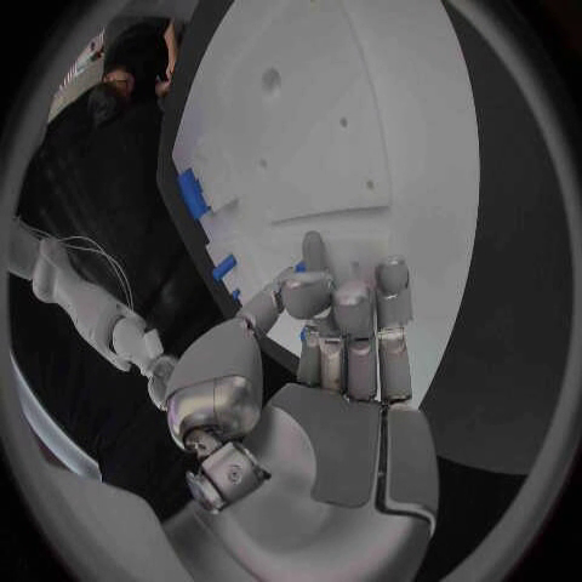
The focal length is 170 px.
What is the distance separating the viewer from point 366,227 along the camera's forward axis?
101 mm

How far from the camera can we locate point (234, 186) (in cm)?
15.7

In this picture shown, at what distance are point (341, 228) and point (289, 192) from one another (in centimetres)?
4.5

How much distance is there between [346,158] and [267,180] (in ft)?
0.232

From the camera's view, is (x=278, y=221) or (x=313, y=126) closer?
(x=313, y=126)

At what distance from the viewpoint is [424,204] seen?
2.73 inches

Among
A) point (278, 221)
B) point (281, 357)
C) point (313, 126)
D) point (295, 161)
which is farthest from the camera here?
point (281, 357)

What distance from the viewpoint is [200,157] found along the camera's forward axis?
0.506 ft

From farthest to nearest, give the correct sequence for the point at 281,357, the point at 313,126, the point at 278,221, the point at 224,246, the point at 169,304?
the point at 169,304 → the point at 281,357 → the point at 224,246 → the point at 278,221 → the point at 313,126

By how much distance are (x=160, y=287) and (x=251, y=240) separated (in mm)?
1040

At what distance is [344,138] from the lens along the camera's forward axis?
0.239 ft

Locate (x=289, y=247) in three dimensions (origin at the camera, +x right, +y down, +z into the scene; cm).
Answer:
(-0.4, -3.2, 15.0)

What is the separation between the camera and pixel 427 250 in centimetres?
8.0

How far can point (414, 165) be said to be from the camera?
0.063 meters

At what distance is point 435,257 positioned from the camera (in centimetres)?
7.8

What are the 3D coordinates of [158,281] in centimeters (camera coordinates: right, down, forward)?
(-85.4, -5.2, 84.5)

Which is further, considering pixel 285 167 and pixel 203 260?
pixel 203 260

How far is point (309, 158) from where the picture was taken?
9.2 centimetres

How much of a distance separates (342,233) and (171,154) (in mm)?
399

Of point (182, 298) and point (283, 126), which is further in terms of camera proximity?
point (182, 298)

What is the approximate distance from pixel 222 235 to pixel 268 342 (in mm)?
267

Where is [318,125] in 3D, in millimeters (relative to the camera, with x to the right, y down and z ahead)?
(14, -77, 77)

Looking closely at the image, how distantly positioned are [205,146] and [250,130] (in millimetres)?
73
